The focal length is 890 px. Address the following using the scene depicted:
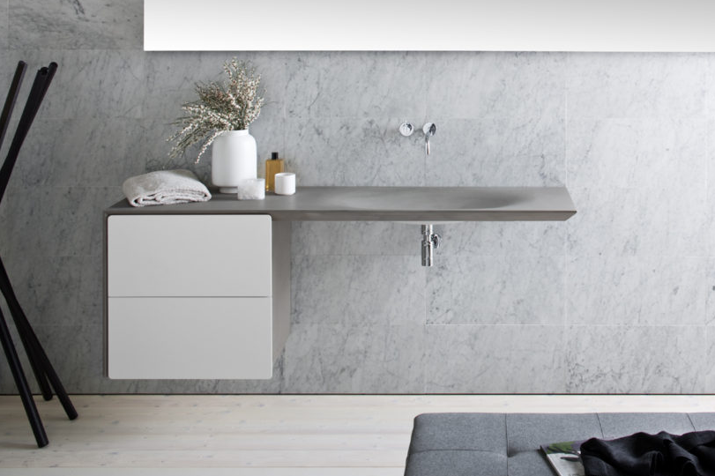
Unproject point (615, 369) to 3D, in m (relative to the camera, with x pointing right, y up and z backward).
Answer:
(1.13, -0.57, -3.90)

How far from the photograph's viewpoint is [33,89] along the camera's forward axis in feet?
11.1

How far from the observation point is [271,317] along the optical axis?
3.31 metres

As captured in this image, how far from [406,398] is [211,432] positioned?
874 millimetres

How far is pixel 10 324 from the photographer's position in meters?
3.99

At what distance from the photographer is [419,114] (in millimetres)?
3806

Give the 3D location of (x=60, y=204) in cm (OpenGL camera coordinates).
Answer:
(-129, 14, -388)

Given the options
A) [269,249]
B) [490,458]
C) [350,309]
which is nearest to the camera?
[490,458]

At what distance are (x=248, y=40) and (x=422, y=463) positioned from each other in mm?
2123

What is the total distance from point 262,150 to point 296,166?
163 millimetres

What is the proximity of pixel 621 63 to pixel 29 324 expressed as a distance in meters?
2.66

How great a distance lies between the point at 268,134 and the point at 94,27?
858 mm

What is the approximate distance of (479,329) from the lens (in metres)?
3.91

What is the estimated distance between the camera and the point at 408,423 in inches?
142

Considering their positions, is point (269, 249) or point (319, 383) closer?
point (269, 249)

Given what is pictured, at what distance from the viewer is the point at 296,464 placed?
3.20 m

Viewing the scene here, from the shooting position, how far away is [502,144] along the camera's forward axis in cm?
382

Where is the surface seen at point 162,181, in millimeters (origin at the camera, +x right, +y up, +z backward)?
(-741, 216, -3400)

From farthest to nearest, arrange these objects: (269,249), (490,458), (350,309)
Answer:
1. (350,309)
2. (269,249)
3. (490,458)

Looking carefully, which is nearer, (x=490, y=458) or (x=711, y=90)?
(x=490, y=458)

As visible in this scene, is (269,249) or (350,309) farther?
(350,309)

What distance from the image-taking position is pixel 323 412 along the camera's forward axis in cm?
374

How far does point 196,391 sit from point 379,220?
1267 mm
